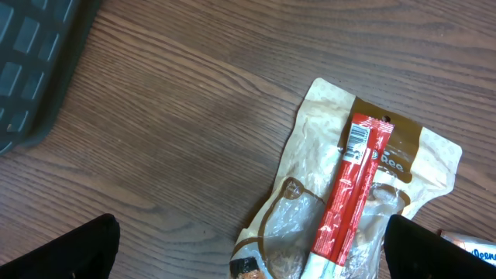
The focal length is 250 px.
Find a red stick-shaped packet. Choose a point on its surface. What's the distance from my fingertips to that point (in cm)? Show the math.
Where the fingertips would meet: at (246, 229), depth ≈ 9.5 cm
Red stick-shaped packet: at (370, 131), depth ≈ 21.2 cm
Forward = object depth - fingertip depth = 21.2 - 9.5 = 11.7 cm
Right of the fingertips ≈ 10.4 cm
Down from the fingertips ≈ -4.1 cm
Distance = sqrt(forward^2 + right^2 + down^2) = sqrt(11.7^2 + 10.4^2 + (-4.1)^2) = 16.2 cm
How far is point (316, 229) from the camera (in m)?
0.225
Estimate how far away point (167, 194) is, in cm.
25.9
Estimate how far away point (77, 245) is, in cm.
7.1
